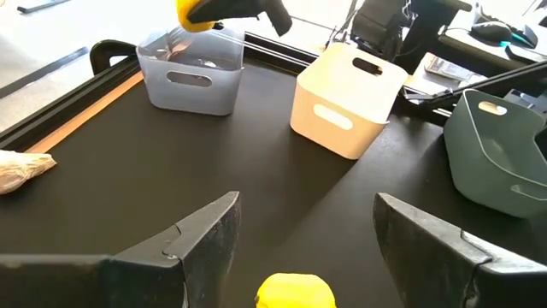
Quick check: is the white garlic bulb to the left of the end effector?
Yes.

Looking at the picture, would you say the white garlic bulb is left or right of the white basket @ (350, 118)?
Left.

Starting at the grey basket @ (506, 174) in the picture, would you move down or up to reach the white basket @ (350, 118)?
Up.

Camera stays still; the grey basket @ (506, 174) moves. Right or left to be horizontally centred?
Left.

